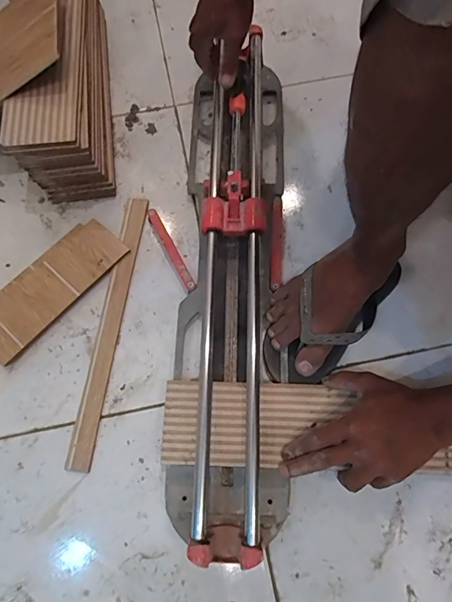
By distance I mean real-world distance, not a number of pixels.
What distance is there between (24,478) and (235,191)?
45.9 cm

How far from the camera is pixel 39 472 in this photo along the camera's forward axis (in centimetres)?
52.9

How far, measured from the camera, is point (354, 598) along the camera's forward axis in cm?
47.5

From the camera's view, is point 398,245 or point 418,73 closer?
point 418,73

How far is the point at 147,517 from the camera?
0.509m

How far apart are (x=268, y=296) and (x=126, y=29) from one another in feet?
2.040

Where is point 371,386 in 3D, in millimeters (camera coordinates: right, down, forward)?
(166, 98, 476)

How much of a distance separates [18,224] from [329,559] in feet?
2.083

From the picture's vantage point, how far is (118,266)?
61.3 centimetres

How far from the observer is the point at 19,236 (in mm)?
643

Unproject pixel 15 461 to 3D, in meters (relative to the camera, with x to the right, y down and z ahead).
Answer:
(-0.270, 0.206, 0.534)

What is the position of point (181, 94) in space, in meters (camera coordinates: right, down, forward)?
(-0.079, -0.365, 0.736)

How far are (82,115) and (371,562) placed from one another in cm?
67.7

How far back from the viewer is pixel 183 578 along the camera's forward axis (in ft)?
1.594

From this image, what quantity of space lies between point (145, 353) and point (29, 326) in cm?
16.3

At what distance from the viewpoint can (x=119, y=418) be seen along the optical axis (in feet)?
1.800

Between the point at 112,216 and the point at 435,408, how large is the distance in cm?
51.1

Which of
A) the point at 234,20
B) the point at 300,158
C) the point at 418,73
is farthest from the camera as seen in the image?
the point at 300,158

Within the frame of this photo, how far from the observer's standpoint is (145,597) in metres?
0.480

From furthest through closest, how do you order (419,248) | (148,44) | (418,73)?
(148,44) > (419,248) > (418,73)

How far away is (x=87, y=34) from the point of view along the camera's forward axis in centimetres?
65.0

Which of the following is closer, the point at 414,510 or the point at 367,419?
the point at 367,419
